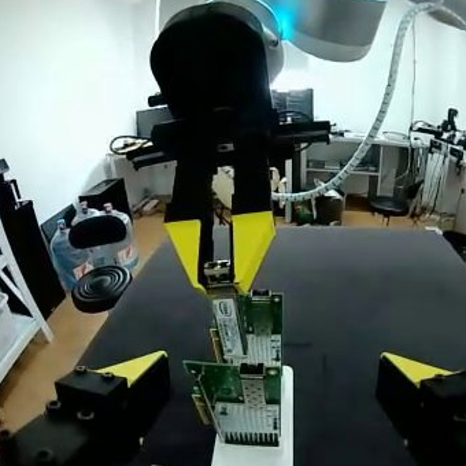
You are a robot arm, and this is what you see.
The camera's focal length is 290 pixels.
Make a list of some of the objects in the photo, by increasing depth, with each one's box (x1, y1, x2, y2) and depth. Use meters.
1. black office chair: [69, 215, 132, 314], 1.099 m
2. black office chair: [370, 180, 424, 226], 1.885 m
3. black computer monitor: [271, 89, 314, 122], 2.437 m
4. black computer monitor: [136, 107, 173, 138], 2.805 m

